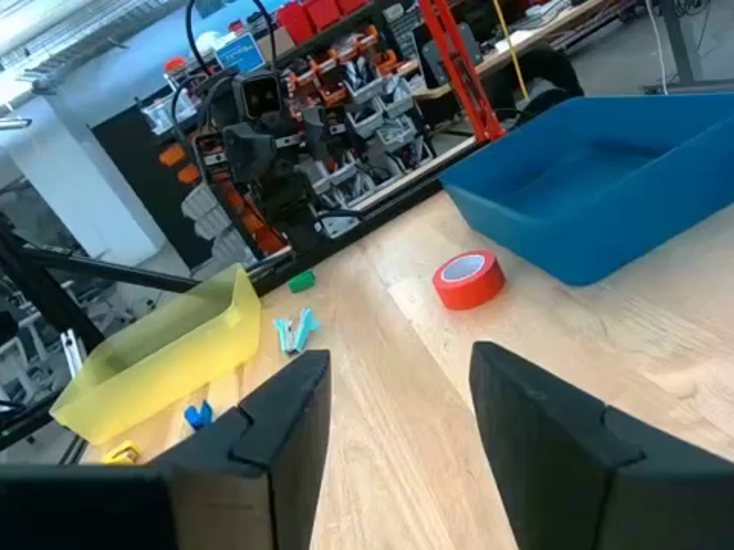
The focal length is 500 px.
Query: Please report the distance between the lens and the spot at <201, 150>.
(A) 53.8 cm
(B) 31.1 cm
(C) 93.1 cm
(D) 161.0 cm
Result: (A) 53.8 cm
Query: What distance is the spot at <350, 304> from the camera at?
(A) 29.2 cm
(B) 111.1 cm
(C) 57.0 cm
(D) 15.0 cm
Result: (C) 57.0 cm
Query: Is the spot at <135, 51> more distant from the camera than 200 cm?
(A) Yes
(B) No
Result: (A) Yes
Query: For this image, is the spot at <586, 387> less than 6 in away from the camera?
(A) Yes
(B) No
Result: (B) No
